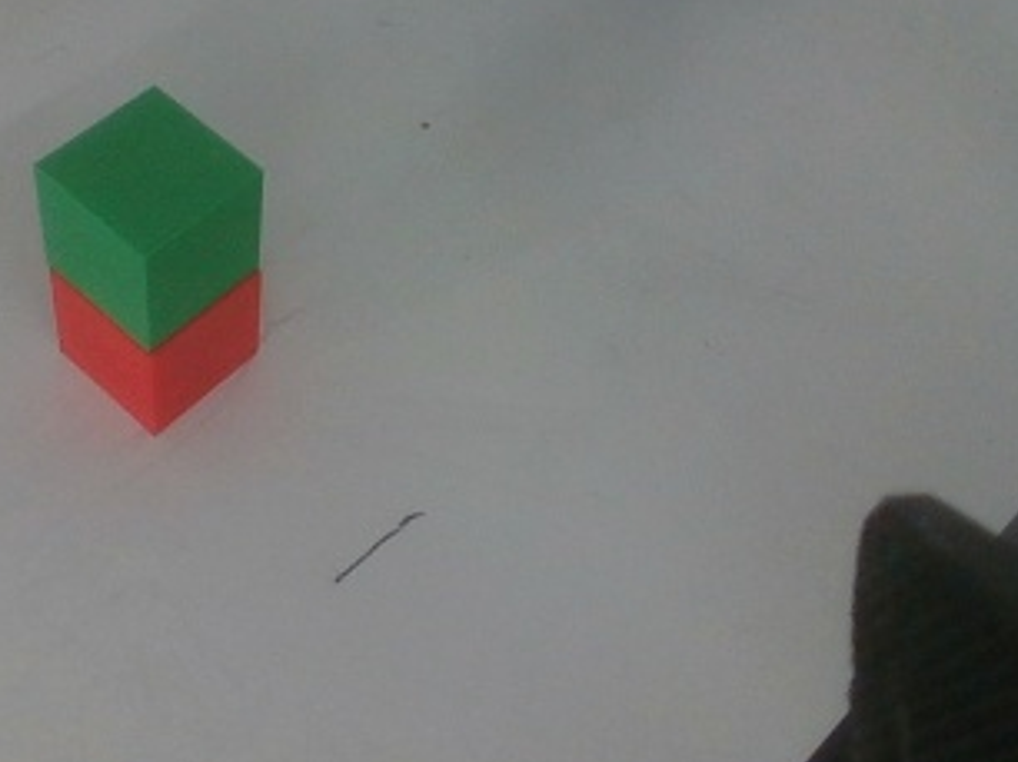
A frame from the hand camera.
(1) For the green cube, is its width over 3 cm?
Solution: Yes.
